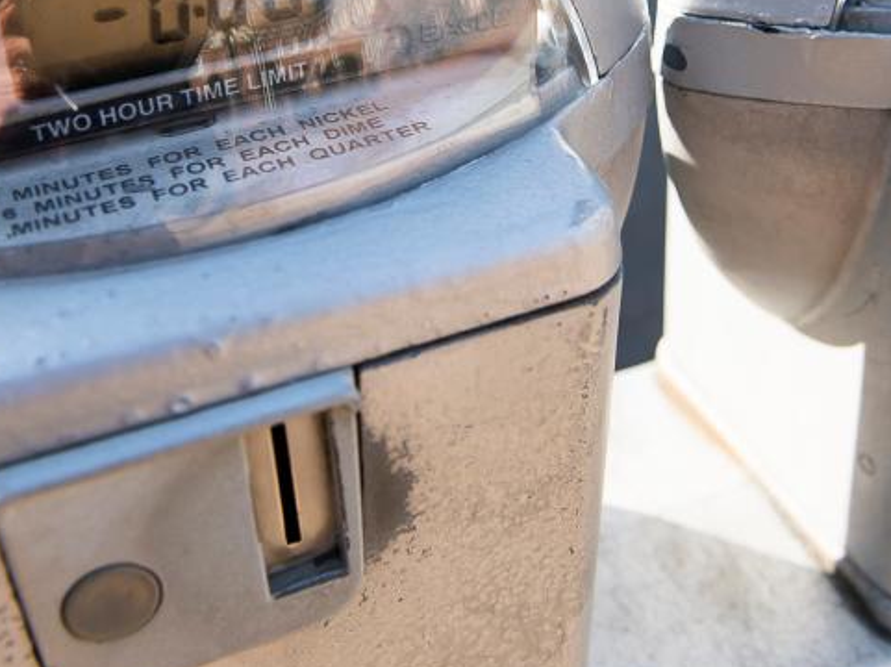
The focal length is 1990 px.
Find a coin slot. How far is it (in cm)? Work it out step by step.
Position in the image: (295, 503)
Edges: (288, 419), (302, 588)
Apparent size = √((302 - 288)² + (588 - 419)²) = 170 px
True size ≈ 2.8 cm
Distance = focal length × true size / apparent size = 1990 × 2.8 / 170 = 32.8 cm
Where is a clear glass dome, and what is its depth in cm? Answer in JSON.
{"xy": [149, 52], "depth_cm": 34.4}
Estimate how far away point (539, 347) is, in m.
0.33
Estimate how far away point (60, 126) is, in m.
0.34
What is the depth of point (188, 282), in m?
0.32
